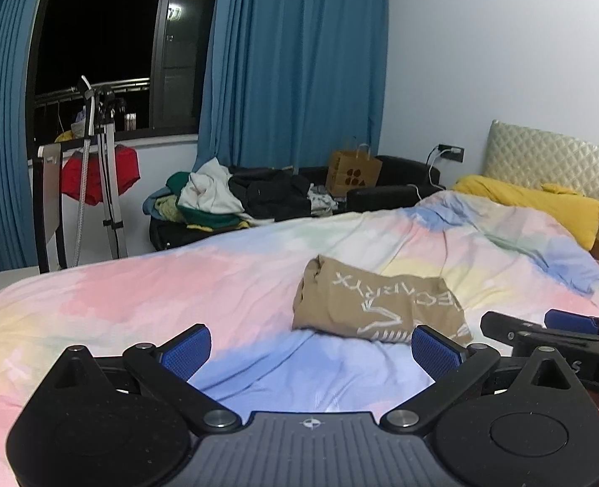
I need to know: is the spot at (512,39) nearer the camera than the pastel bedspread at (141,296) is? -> No
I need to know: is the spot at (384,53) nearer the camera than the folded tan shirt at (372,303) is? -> No
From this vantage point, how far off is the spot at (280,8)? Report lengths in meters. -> Estimated at 1.608 meters.
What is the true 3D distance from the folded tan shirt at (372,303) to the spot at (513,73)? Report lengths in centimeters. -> The distance is about 168.5 centimeters.
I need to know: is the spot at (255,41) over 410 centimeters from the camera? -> No
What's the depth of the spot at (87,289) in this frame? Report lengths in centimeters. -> Roughly 55.4 centimeters from the viewpoint.
